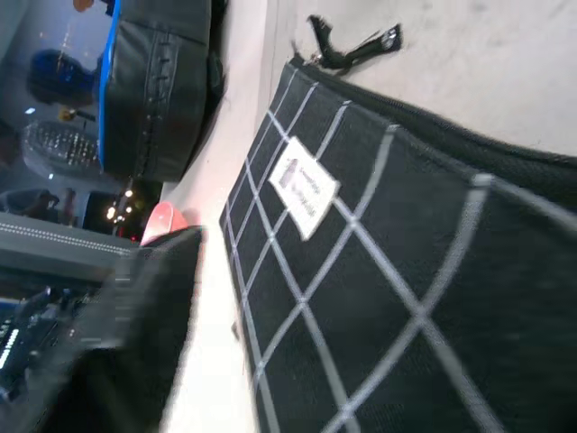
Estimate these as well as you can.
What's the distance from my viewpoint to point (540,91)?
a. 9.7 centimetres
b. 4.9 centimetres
a
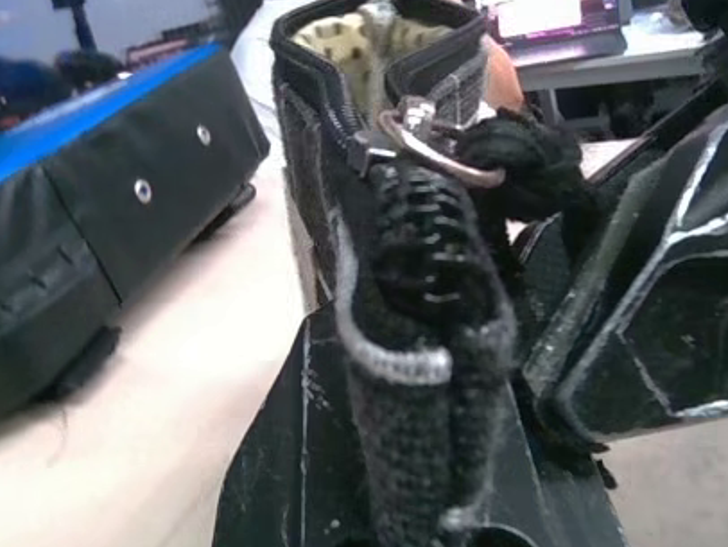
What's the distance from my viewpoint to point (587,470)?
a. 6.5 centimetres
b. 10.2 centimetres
a
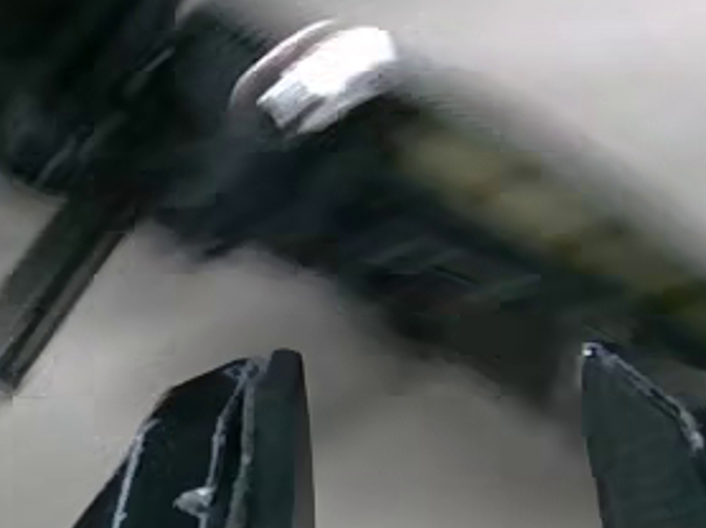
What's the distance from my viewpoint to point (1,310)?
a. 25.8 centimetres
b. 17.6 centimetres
b
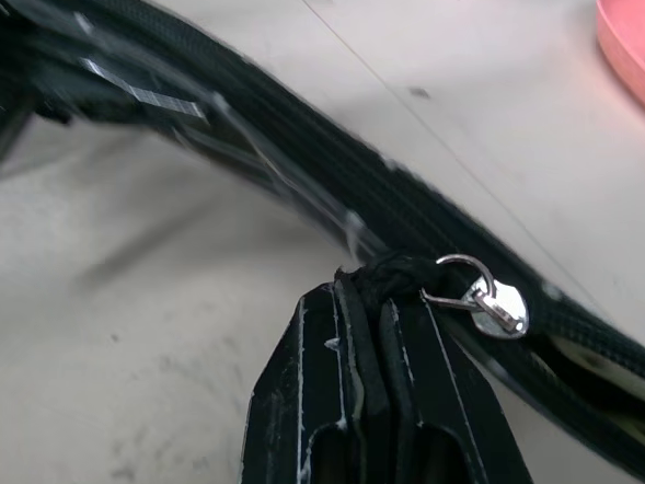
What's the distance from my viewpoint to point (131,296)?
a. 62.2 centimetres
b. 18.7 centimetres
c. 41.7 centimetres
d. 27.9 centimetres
b
